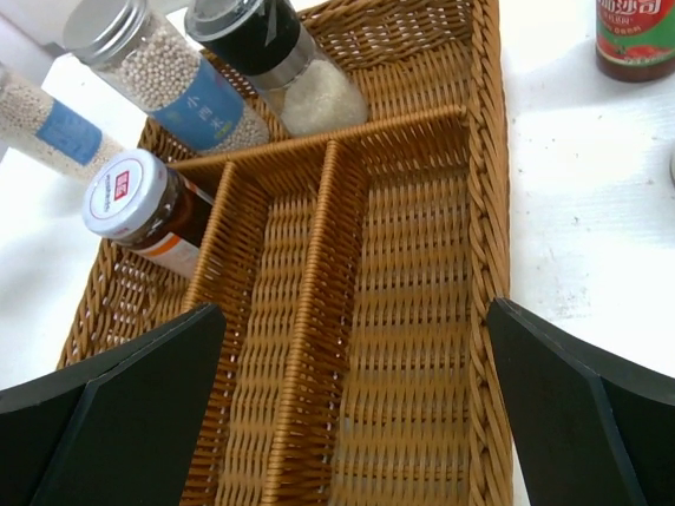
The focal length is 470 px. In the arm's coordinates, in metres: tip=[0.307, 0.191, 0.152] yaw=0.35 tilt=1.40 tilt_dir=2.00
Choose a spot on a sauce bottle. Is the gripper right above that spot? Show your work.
Sauce bottle: at (647, 2)
Where the gripper would land: (461, 390)
Offset right in the image ~ 0.133 m
Offset up in the image ~ 0.170 m
Image right, in the arm's axes = (cos(yaw), sin(yaw)) = (cos(0.35), sin(0.35)) = (0.939, 0.343)
Image up, in the arm's axes = (-sin(yaw), cos(yaw)) = (-0.343, 0.939)
Move = offset right * image right + offset up * image up = 0.133 * (0.939, 0.343) + 0.170 * (-0.343, 0.939) = (0.067, 0.205) m
New position = tip + move = (0.307, 0.191) + (0.067, 0.205) = (0.374, 0.396) m
Distance to move = sqrt(0.067**2 + 0.205**2) = 0.216 m
Lined up (within 0.02 m)? 0.216 >= 0.02, so no
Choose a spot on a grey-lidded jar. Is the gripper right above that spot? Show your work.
Grey-lidded jar: at (130, 46)
Where the gripper would land: (461, 390)
Offset right in the image ~ -0.145 m
Offset up in the image ~ 0.192 m
Image right, in the arm's axes = (cos(yaw), sin(yaw)) = (cos(0.35), sin(0.35)) = (0.939, 0.343)
Image up, in the arm's axes = (-sin(yaw), cos(yaw)) = (-0.343, 0.939)
Move = offset right * image right + offset up * image up = -0.145 * (0.939, 0.343) + 0.192 * (-0.343, 0.939) = (-0.202, 0.131) m
New position = tip + move = (0.307, 0.191) + (-0.202, 0.131) = (0.105, 0.322) m
Distance to move = sqrt((-0.202)**2 + 0.131**2) = 0.241 m
Lined up (within 0.02 m)? 0.241 >= 0.02, so no
